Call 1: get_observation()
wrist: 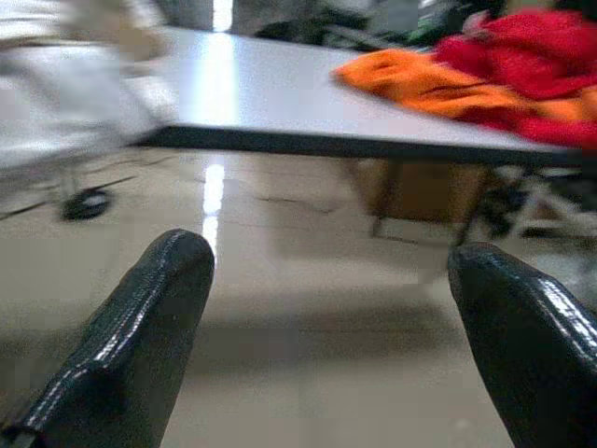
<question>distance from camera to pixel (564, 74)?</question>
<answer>50.2 centimeters.</answer>
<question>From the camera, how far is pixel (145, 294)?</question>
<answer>6.9 centimeters.</answer>
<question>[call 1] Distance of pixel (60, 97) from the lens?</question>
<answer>25.7 centimeters.</answer>
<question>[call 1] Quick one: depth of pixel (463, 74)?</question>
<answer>56.8 centimeters.</answer>
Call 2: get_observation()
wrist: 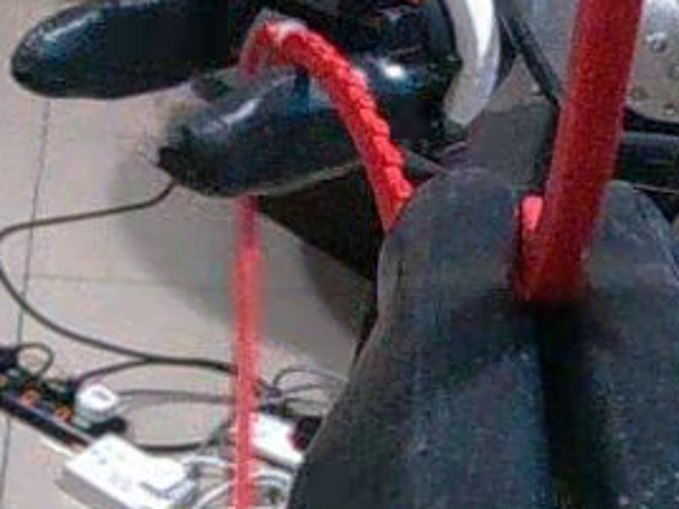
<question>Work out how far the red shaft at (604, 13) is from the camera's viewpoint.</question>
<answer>6.1 centimeters.</answer>
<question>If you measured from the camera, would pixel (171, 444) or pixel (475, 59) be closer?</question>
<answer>Pixel (475, 59).</answer>
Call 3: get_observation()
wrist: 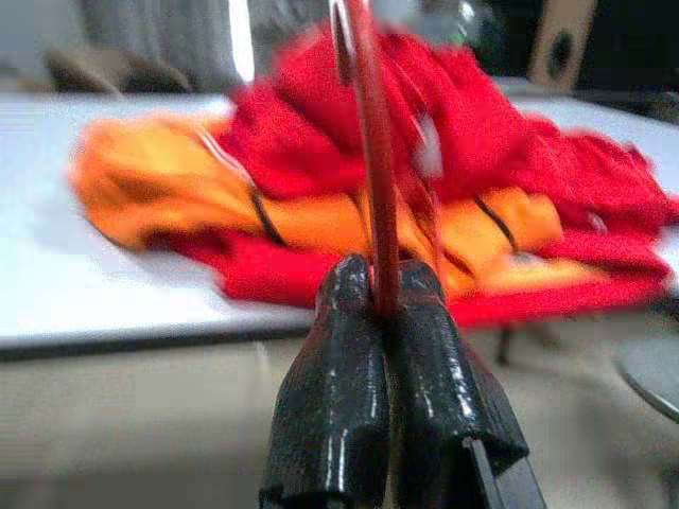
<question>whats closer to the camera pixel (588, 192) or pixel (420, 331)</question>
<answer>Pixel (420, 331).</answer>
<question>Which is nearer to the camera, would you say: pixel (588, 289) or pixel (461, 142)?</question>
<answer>Pixel (588, 289).</answer>
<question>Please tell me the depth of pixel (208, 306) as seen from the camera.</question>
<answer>21.6 centimeters.</answer>
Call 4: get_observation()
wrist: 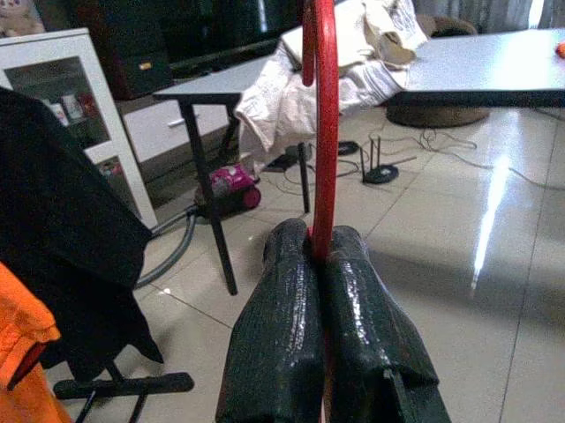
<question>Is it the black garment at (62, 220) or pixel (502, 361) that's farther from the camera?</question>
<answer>Pixel (502, 361).</answer>
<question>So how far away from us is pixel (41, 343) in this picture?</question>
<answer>48.7 centimeters.</answer>
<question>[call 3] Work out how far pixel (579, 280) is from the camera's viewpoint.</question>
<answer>24.2 centimeters.</answer>
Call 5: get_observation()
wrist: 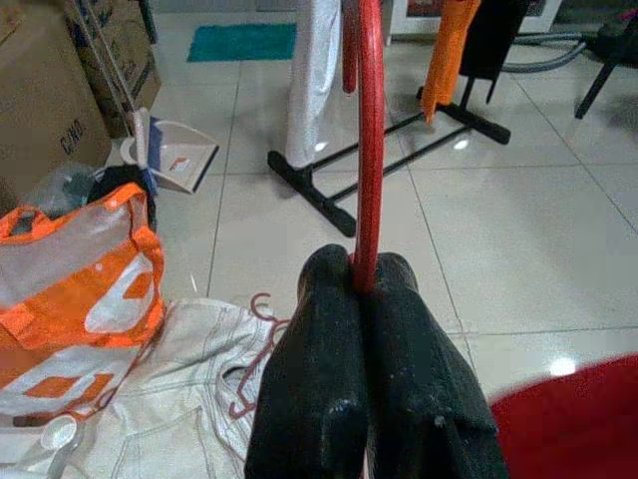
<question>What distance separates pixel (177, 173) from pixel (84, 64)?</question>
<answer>35.9 centimeters.</answer>
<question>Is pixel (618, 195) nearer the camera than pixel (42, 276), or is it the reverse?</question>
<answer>Pixel (42, 276).</answer>
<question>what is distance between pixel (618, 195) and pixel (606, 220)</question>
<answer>12.3 centimeters.</answer>
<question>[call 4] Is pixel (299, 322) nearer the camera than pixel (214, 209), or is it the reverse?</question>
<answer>Pixel (299, 322).</answer>
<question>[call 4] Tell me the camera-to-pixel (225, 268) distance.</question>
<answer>113.0 centimeters.</answer>
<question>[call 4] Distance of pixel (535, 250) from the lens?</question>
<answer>117.9 centimeters.</answer>
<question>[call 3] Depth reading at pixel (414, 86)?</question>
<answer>26.7 centimeters.</answer>
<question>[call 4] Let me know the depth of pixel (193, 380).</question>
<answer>93.4 centimeters.</answer>
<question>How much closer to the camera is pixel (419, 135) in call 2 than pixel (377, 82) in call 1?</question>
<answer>26.8 centimeters.</answer>
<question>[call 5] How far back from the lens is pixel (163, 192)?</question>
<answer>110.8 centimeters.</answer>
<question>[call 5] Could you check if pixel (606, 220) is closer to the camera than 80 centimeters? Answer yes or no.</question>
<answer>No.</answer>
